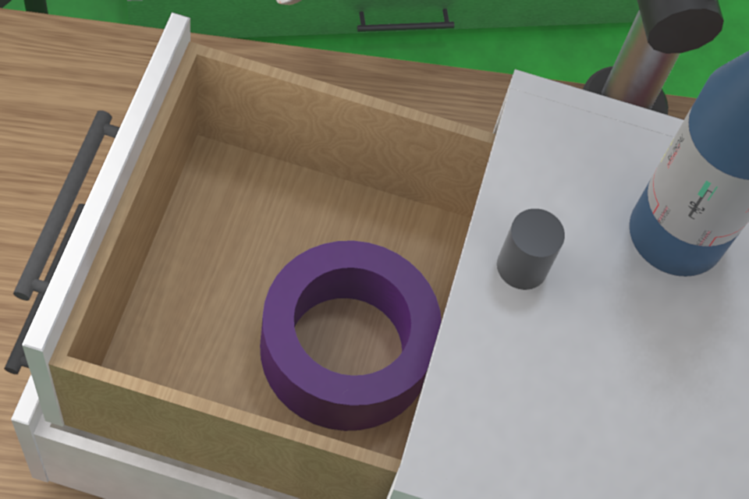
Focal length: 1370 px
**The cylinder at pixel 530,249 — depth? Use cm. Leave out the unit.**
76.3

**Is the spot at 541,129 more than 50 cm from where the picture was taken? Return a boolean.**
true

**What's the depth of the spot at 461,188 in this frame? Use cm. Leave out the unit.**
94.8

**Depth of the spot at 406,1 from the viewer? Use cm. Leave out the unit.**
216.5

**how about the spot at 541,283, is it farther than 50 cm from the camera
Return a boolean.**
true

